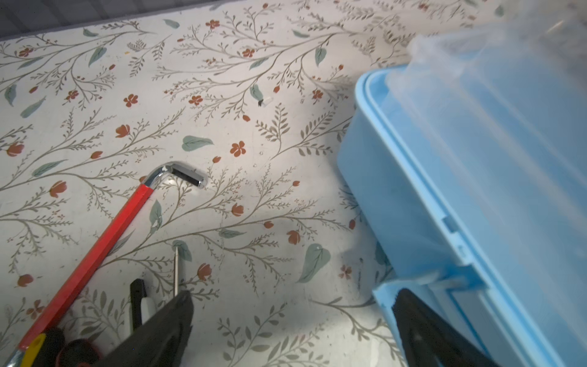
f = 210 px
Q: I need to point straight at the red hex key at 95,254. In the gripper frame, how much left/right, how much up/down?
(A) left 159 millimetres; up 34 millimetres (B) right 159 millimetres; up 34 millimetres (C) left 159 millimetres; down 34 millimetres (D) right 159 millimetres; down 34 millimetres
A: (C) left 159 millimetres; down 34 millimetres
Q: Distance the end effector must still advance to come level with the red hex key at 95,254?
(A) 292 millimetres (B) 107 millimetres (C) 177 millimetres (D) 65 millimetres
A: (D) 65 millimetres
